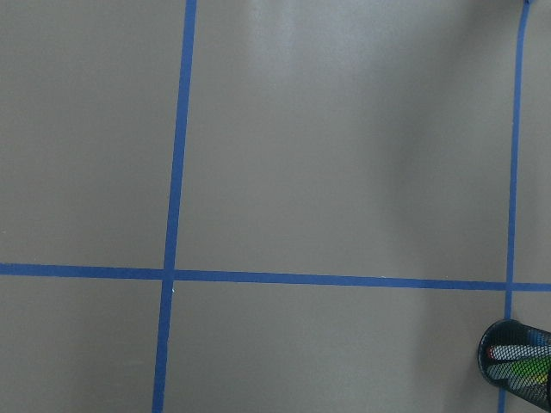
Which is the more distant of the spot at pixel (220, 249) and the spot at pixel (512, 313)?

The spot at pixel (512, 313)

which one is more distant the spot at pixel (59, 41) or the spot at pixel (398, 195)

The spot at pixel (398, 195)

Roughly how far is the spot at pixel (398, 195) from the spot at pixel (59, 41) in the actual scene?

Roughly 36.6 cm

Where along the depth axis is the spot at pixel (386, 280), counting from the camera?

Roughly 43.9 cm

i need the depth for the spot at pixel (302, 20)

Roughly 41.5 cm

